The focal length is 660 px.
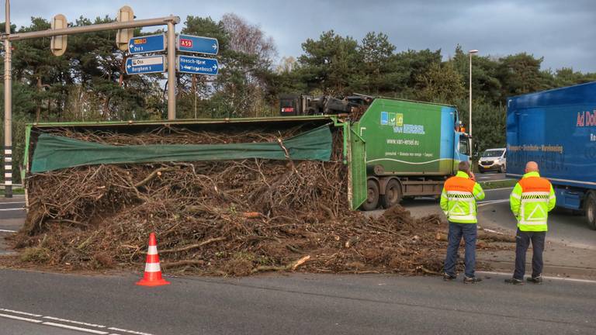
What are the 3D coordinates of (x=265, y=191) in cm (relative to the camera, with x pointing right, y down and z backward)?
(-59, 45, -1215)

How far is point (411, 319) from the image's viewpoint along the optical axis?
23.3 ft

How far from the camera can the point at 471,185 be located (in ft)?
30.4

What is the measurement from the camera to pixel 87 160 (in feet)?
43.7

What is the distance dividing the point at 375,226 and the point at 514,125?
31.4 ft

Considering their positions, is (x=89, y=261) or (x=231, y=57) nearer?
(x=89, y=261)

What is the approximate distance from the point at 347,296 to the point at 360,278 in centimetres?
130

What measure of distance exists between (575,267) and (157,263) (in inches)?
251

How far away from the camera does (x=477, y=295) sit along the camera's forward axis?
838 cm

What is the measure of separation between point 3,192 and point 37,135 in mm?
17044

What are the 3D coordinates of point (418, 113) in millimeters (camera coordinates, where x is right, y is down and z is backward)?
(3781, -1690, -20688)

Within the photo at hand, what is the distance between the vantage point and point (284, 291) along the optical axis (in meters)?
8.60

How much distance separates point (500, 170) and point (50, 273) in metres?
41.7

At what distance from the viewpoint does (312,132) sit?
13.0 m

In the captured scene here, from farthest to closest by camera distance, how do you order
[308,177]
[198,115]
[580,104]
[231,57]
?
1. [231,57]
2. [198,115]
3. [580,104]
4. [308,177]

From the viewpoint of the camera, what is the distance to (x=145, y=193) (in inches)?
498

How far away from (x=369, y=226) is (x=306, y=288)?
11.8ft

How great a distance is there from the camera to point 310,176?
41.4 ft

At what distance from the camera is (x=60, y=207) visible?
41.8 feet

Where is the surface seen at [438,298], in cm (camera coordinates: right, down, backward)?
(173, 162, -814)

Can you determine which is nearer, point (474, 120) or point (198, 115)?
point (198, 115)

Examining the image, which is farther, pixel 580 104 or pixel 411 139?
pixel 411 139

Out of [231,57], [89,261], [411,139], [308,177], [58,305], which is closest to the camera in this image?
[58,305]
